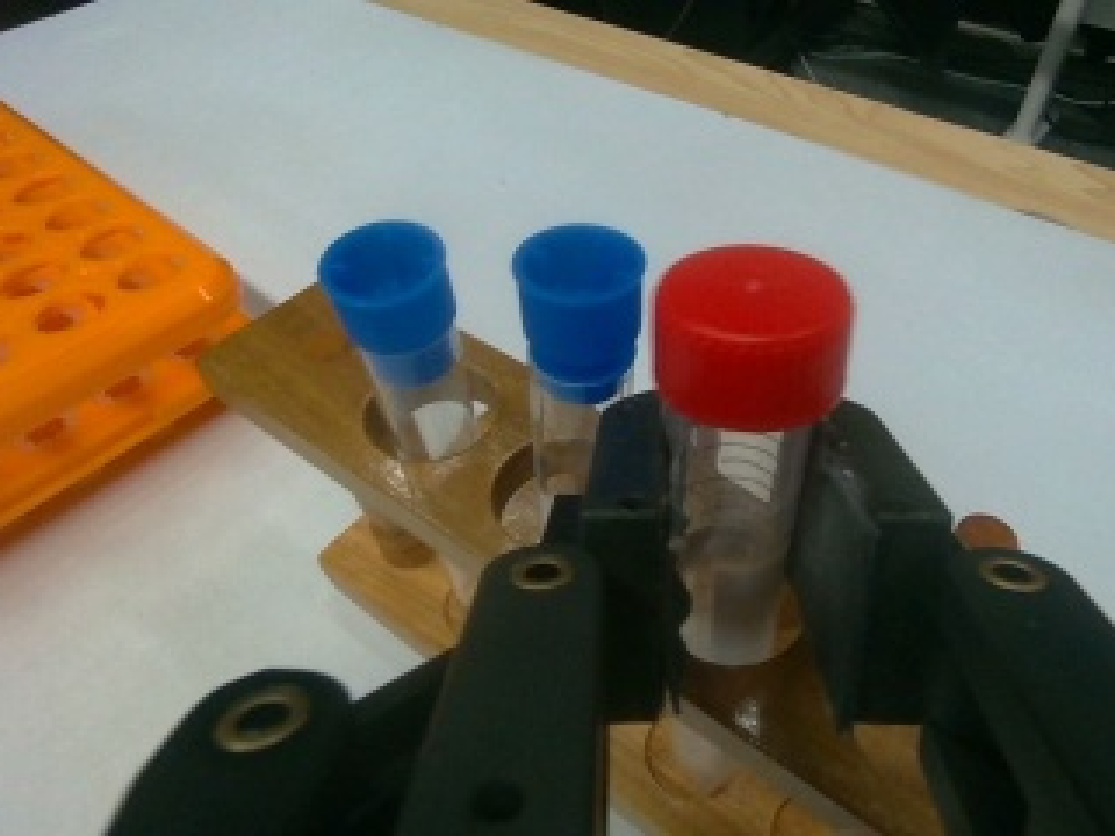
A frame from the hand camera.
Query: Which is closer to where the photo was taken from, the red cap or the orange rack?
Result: the red cap
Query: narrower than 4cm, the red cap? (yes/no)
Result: yes
